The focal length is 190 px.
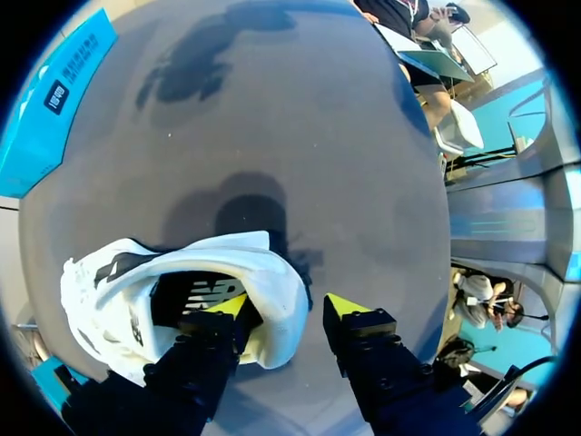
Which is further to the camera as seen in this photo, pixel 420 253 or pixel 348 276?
pixel 420 253

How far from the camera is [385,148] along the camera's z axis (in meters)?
0.221

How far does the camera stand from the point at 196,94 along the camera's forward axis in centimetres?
17.7

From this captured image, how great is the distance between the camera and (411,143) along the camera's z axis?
232 mm

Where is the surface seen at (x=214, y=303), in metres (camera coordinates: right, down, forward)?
(-0.060, 0.066, 0.136)

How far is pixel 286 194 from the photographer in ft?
0.632

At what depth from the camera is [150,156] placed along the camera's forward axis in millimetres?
165

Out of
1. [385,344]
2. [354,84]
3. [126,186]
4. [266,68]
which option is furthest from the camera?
[354,84]

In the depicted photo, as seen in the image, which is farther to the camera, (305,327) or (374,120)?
(374,120)

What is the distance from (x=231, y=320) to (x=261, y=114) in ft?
0.662

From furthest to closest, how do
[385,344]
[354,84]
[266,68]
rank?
[354,84] > [266,68] > [385,344]

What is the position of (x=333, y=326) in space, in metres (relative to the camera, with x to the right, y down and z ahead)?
(0.023, 0.055, 0.088)

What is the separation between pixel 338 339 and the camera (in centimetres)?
8.0

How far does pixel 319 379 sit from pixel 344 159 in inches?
11.16

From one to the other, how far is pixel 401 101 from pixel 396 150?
114 millimetres

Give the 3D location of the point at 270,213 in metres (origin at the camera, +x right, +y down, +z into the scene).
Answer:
(-0.019, -0.009, 0.189)

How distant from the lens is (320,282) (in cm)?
19.5

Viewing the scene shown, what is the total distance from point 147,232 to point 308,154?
0.635 ft

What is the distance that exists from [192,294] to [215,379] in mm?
105

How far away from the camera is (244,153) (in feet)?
0.611

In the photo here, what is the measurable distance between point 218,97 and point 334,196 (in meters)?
0.181

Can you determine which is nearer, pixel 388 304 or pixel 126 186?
pixel 126 186

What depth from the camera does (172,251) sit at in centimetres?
16.8
